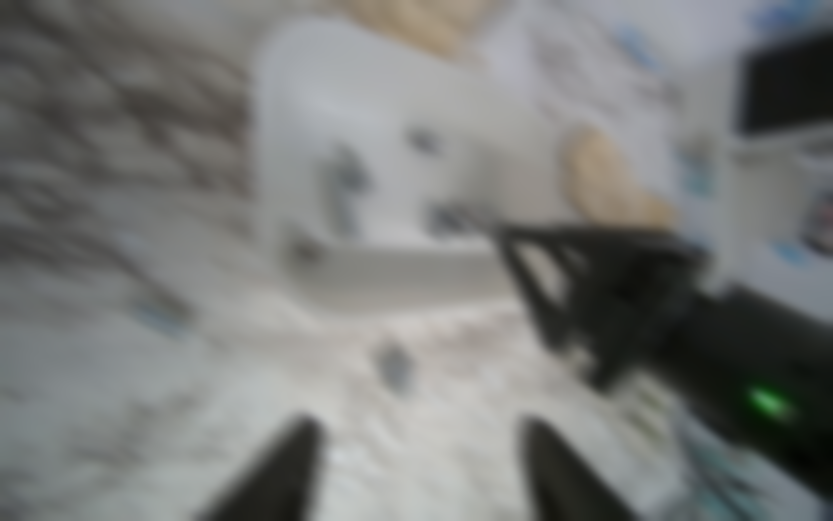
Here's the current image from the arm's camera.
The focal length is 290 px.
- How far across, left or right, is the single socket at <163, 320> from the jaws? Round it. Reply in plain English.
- My estimate is 14 centimetres left.
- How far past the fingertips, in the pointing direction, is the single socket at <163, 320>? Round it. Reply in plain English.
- 7 centimetres along the approach axis.
